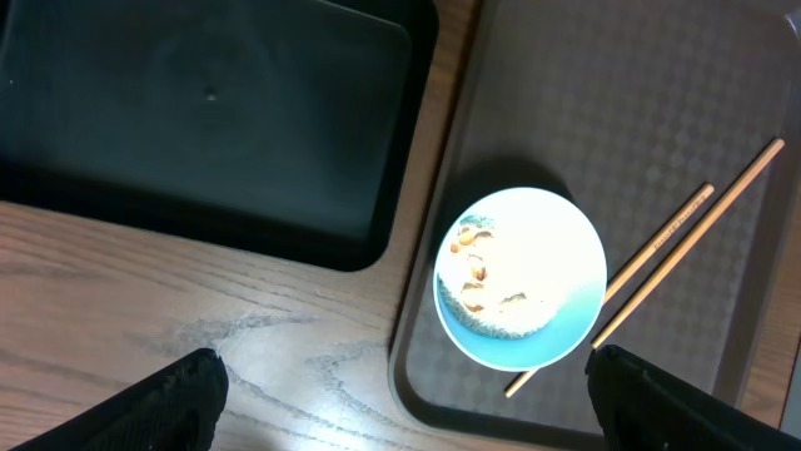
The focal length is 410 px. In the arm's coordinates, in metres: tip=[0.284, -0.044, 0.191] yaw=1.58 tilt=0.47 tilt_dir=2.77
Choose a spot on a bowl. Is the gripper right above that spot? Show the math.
Bowl: pixel (520, 278)
Where the gripper would land: (352, 271)
Gap right in the picture ~ 0.123 m
Gap up in the picture ~ -0.008 m
Picture right, in the arm's axes = (cos(yaw), sin(yaw)) = (cos(1.58), sin(1.58)) = (-0.009, 1.000)
Picture up, in the arm's axes = (-sin(yaw), cos(yaw)) = (-1.000, -0.009)
Move = gap right * picture right + gap up * picture up = 0.123 * (-0.009, 1.000) + (-0.008) * (-1.000, -0.009) = (0.007, 0.123) m
Goal = tip + move = (0.284, -0.044) + (0.007, 0.123) = (0.291, 0.079) m
Length of the move = sqrt(0.007**2 + 0.123**2) = 0.123 m
Lined up (within 0.02 m)? 0.123 >= 0.02, so no
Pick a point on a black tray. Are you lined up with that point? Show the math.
Black tray: pixel (188, 113)
Where the gripper would land: (352, 271)
Gap right in the picture ~ -0.108 m
Gap up in the picture ~ 0.103 m
Picture right, in the arm's axes = (cos(yaw), sin(yaw)) = (cos(1.58), sin(1.58)) = (-0.009, 1.000)
Picture up, in the arm's axes = (-sin(yaw), cos(yaw)) = (-1.000, -0.009)
Move = gap right * picture right + gap up * picture up = -0.108 * (-0.009, 1.000) + 0.103 * (-1.000, -0.009) = (-0.102, -0.109) m
Goal = tip + move = (0.284, -0.044) + (-0.102, -0.109) = (0.182, -0.153) m
Length of the move = sqrt((-0.102)**2 + (-0.109)**2) = 0.149 m
Lined up (within 0.02 m)? 0.149 >= 0.02, so no
